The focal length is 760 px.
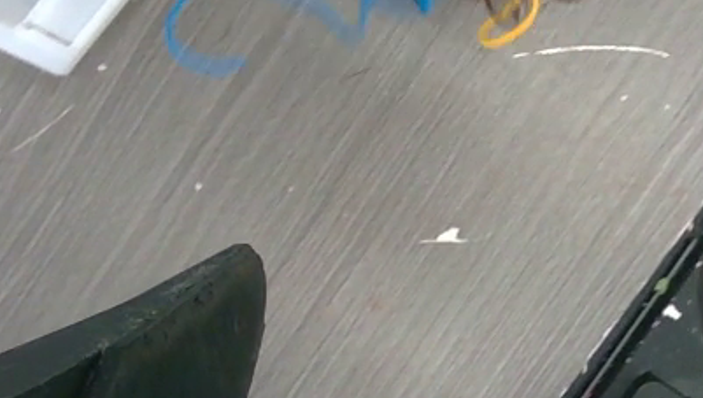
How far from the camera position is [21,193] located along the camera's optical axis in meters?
0.41

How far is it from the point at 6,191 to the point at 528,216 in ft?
0.85

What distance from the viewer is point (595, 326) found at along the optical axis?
0.39 metres

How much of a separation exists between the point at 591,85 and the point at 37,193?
28.1 cm

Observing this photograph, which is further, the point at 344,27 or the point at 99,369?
the point at 344,27

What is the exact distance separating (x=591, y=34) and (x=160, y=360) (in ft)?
1.02

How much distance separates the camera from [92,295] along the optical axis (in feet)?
1.36

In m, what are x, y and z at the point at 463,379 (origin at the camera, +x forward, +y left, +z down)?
(0.400, -0.060, 0.095)

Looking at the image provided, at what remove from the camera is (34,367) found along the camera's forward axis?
0.310 ft

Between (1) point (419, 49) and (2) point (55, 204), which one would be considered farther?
(2) point (55, 204)

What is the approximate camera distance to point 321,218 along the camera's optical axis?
39.4 cm

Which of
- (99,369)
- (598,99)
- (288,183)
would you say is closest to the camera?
(99,369)

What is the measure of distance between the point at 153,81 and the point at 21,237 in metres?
0.10

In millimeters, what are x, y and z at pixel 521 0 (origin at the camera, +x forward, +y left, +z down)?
(361, -84, -97)

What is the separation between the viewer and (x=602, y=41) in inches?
14.30

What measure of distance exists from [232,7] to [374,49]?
0.07 m

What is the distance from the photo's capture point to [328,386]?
40.8 centimetres

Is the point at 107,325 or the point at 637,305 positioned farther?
the point at 637,305

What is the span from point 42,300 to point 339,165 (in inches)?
6.47

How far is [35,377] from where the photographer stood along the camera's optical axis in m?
0.09

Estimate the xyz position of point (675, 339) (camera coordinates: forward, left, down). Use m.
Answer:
(0.383, -0.173, 0.075)

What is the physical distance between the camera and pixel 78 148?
0.40 m

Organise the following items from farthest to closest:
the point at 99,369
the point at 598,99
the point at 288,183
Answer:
the point at 288,183, the point at 598,99, the point at 99,369
